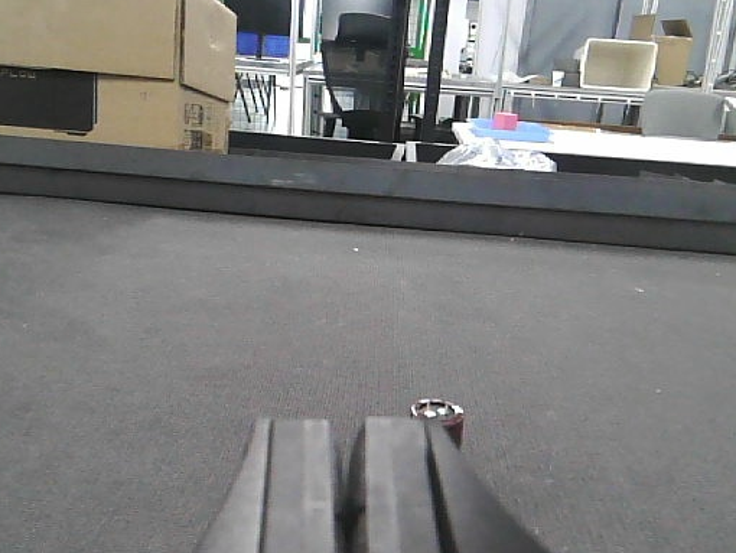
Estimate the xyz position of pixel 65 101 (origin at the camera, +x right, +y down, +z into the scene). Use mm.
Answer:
(-387, -224, 907)

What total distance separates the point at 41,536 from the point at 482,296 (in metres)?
0.454

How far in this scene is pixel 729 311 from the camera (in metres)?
0.700

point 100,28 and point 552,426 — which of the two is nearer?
point 552,426

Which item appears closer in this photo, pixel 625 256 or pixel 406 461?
pixel 406 461

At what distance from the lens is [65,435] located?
403 millimetres

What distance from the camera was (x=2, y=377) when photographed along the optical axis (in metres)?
0.463

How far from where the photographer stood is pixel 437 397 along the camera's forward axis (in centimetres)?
48.3

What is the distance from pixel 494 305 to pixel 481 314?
1.09 inches

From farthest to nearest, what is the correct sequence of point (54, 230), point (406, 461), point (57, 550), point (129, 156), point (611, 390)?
1. point (129, 156)
2. point (54, 230)
3. point (611, 390)
4. point (57, 550)
5. point (406, 461)

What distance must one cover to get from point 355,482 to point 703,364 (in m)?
0.552

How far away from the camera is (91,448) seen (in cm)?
39.2

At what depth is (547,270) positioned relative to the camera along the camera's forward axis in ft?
2.534

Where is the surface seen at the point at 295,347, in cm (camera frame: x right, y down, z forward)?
(-5.6, 5.4, 54.4)

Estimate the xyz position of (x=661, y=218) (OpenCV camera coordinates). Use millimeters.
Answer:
(357, -70, 886)

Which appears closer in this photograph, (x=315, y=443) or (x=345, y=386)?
(x=315, y=443)

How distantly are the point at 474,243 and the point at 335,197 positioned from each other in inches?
7.24

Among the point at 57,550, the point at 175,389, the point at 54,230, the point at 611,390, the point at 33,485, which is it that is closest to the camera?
the point at 57,550

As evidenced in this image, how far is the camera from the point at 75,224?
818mm

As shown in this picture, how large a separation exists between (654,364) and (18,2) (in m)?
0.834

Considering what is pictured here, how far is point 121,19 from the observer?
2.886ft

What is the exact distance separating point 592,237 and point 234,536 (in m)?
0.864

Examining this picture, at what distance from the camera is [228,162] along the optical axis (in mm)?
903
